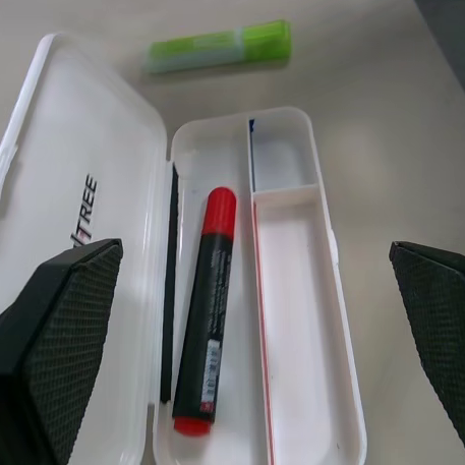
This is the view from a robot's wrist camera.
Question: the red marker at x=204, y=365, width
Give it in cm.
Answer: 1.7 cm

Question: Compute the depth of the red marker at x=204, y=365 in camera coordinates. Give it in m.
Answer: 0.176 m

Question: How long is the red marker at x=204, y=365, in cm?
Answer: 11.7 cm

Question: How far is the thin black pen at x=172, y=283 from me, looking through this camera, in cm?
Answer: 21.2 cm

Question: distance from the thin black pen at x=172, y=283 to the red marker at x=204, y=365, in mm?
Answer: 51 mm

